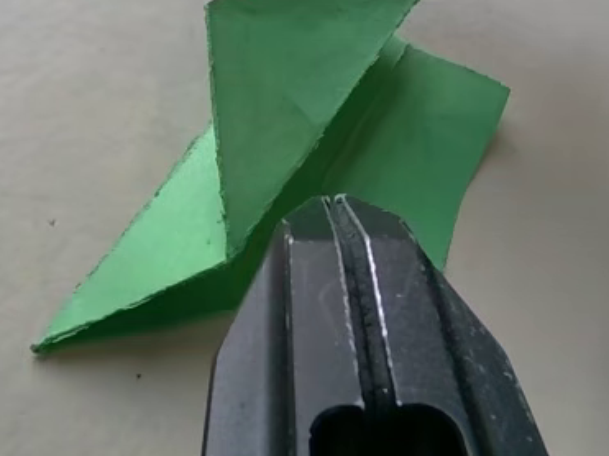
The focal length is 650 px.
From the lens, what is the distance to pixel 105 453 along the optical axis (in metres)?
0.125

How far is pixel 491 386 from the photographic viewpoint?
0.214 feet

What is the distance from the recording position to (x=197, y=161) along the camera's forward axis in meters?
0.166

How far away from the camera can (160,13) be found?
0.190 meters

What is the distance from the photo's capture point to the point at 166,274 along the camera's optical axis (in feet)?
0.463

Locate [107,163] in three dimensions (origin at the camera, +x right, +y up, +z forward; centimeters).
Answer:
(-4.9, 1.6, 15.7)

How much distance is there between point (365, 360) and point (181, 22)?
0.504 feet

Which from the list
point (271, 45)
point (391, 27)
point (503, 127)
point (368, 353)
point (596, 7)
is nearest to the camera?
point (368, 353)

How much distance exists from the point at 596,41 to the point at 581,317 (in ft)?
0.434

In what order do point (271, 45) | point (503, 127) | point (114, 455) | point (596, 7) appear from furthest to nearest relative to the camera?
point (596, 7)
point (503, 127)
point (271, 45)
point (114, 455)

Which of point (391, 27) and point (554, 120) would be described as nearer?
point (391, 27)

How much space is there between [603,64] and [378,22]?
0.417 ft

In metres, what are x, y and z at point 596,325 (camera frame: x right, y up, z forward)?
(0.081, -0.027, 0.184)

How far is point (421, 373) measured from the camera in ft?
0.206

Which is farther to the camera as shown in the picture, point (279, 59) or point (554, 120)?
point (554, 120)

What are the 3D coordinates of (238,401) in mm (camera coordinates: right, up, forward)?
(-6, -16, 63)

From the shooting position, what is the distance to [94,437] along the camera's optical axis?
125 mm

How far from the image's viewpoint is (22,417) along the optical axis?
0.122m

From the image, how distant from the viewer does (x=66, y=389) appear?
5.02 inches

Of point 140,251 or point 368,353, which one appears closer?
point 368,353

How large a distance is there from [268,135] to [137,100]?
5.4 centimetres

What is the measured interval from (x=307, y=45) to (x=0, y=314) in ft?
0.295

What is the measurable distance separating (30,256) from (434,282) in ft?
0.324
